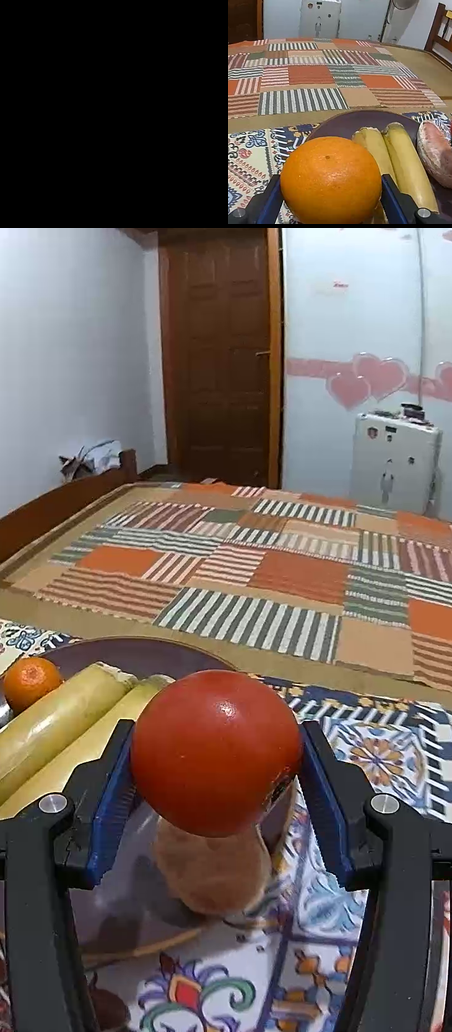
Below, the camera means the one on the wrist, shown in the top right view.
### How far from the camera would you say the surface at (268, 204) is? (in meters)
approx. 0.072 metres

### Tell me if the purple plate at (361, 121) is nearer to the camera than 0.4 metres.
yep

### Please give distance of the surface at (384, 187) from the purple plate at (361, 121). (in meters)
approx. 0.135 metres

